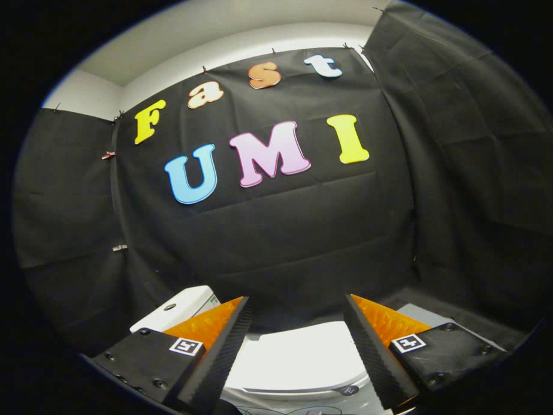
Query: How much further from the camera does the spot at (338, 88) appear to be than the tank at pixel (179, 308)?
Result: 0.545 meters.
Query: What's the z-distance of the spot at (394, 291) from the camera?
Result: 0.906 meters.
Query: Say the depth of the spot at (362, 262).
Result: 0.908 meters.
